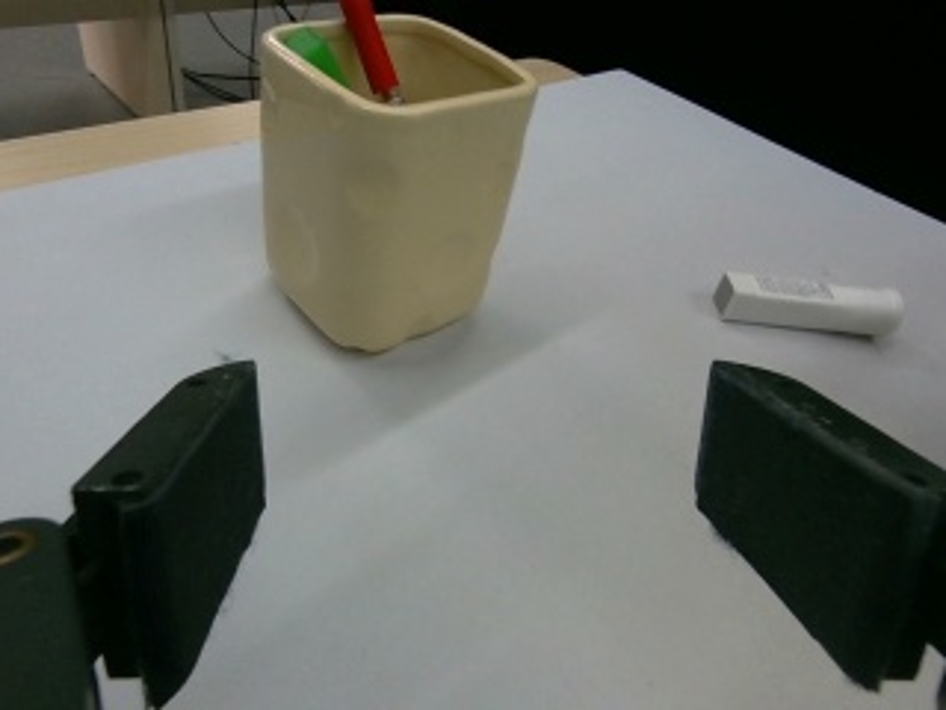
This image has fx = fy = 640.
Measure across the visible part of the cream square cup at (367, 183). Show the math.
Real size ≈ 9.9 cm
Opposite edges: (264, 183), (512, 183)
Apparent size = 512 − 264 = 248 px
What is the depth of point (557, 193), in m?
0.415
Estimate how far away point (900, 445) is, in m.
0.073
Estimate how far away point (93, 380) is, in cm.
24.8
